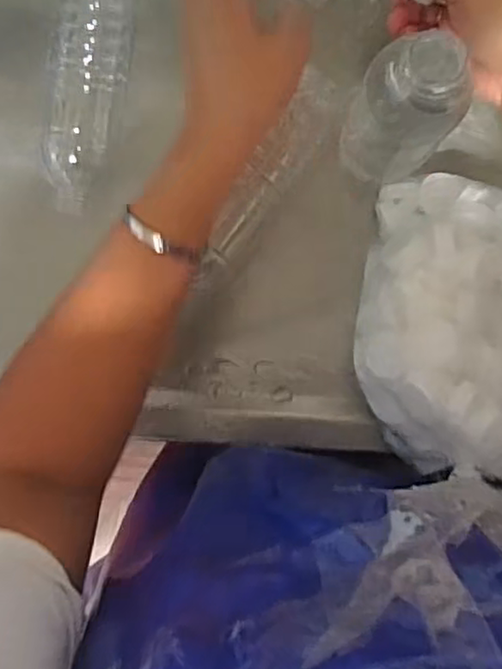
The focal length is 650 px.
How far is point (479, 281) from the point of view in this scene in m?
0.430

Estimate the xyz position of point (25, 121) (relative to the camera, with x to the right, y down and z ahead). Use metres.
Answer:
(-0.193, -0.182, 0.535)

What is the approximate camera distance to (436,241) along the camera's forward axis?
0.436 meters

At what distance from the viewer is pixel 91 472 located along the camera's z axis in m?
0.359

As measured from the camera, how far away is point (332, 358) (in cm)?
52.7

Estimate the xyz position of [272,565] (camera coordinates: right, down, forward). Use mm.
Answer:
(8, 92, 281)

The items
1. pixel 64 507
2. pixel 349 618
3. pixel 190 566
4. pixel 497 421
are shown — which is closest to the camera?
pixel 349 618

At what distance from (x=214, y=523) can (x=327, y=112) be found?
1.022ft

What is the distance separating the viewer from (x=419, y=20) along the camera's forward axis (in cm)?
42.7

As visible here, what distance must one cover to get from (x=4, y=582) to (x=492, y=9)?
0.385 m

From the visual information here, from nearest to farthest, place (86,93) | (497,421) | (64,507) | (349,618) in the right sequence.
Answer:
(349,618), (64,507), (497,421), (86,93)

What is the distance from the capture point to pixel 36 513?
1.096 ft

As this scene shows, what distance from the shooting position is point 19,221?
0.539 meters

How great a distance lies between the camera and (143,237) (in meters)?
0.351

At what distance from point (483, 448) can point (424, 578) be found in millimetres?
186

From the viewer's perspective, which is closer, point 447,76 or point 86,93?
point 447,76

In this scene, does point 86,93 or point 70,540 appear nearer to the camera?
point 70,540

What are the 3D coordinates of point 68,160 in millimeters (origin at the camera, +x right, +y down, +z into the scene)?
(-138, -132, 476)

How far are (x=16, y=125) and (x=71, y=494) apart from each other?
329mm

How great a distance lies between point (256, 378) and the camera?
20.02 inches

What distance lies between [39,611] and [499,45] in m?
0.374

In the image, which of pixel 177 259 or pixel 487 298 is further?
pixel 487 298

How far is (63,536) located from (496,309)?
0.294 m
